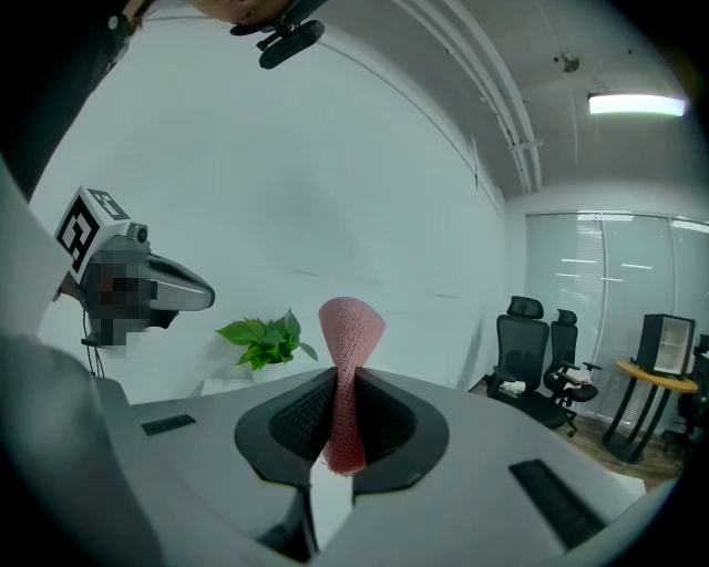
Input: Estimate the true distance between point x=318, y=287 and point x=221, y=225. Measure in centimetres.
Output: My estimate is 31.6 centimetres.
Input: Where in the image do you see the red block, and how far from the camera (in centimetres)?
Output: I can't spot any red block.
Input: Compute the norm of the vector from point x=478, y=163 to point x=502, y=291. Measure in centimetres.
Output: approx 165.6 centimetres
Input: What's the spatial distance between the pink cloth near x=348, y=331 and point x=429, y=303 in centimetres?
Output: Around 81.5 centimetres.
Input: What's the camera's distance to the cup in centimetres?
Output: This photo doesn't show any cup.
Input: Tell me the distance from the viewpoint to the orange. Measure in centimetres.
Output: I can't spot any orange.
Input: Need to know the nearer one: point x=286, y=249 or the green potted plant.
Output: the green potted plant
